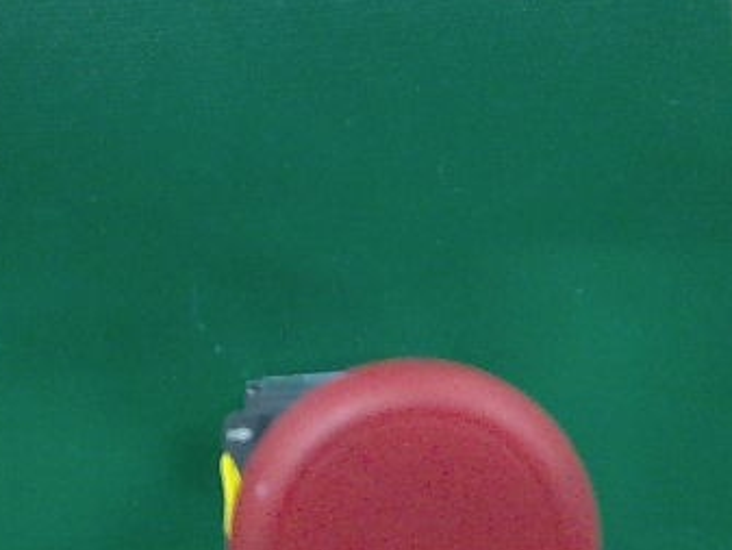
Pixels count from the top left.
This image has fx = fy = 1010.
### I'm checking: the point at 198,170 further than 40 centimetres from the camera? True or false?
False

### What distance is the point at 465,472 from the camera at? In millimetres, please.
130 millimetres.

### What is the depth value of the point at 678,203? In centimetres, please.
Maybe 17.6 centimetres.

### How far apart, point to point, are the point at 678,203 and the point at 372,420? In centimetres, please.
Approximately 7.6 centimetres.

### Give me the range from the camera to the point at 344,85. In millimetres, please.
Maybe 172 millimetres.

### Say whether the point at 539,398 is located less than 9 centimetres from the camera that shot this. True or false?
False

